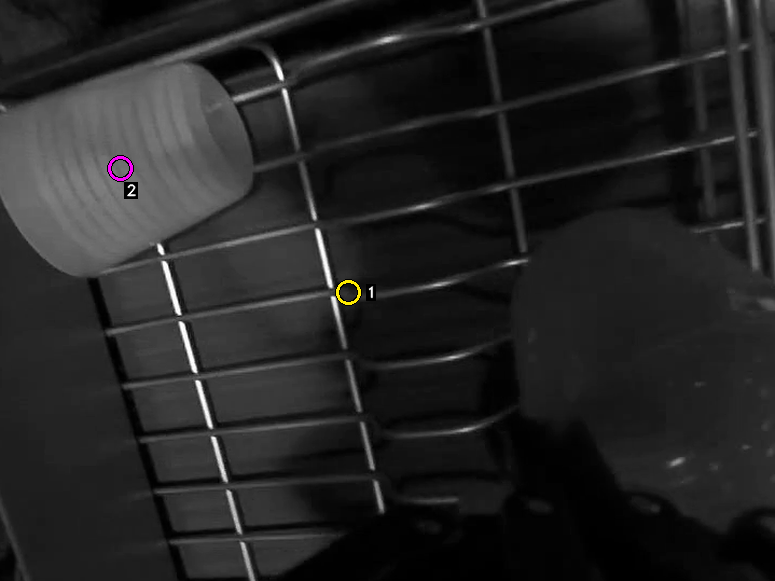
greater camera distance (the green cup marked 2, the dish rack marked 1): the dish rack
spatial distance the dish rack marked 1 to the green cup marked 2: 0.11 m
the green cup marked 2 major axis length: 0.10 m
